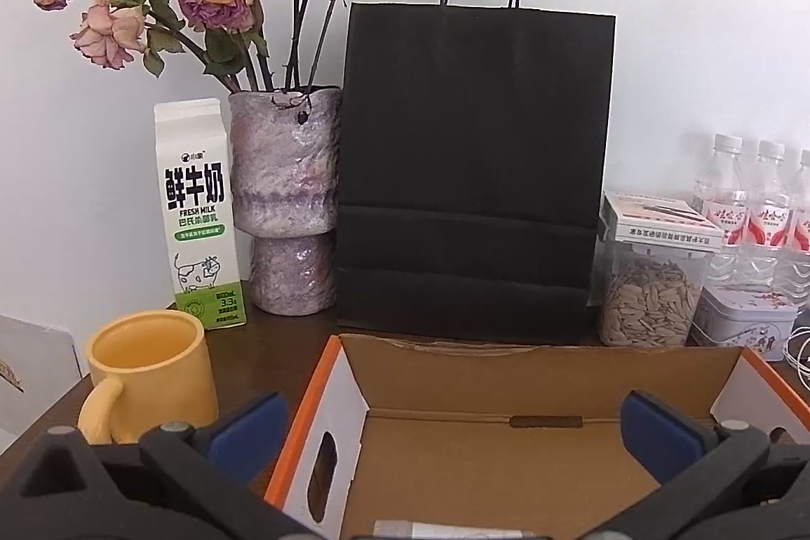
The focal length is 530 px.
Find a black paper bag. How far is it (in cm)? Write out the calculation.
Location: (473, 168)
Edge pixels: (342, 117), (604, 140)
Apparent span = sqrt((604 - 342)^2 + (140 - 117)^2) = 263 px
Real span: about 24.7 cm
Depth = focal length * real span / apparent span = 530 * 24.7 / 263 = 49.8 cm
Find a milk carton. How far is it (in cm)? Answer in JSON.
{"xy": [199, 212], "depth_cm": 46.3}
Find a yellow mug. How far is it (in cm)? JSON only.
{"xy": [142, 379], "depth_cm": 29.6}
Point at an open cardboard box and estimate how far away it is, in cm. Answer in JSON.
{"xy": [528, 372], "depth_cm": 38.1}
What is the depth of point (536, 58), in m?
0.45
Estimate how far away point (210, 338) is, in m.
0.49
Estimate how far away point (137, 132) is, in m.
0.61
